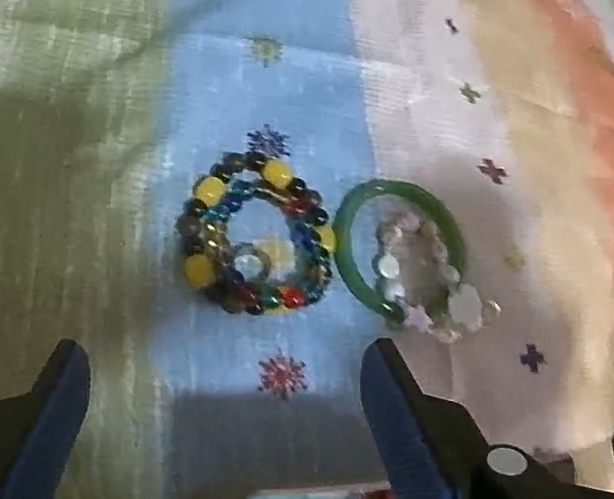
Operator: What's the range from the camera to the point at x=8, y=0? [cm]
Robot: 25.6 centimetres
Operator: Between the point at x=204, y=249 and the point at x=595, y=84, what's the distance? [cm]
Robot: 37.7 centimetres
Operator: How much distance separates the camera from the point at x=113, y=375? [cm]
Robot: 21.0 centimetres
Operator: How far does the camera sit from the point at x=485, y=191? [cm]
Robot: 32.2 centimetres
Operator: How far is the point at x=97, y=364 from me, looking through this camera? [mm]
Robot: 209 millimetres
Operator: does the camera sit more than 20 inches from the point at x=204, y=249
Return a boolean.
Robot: false
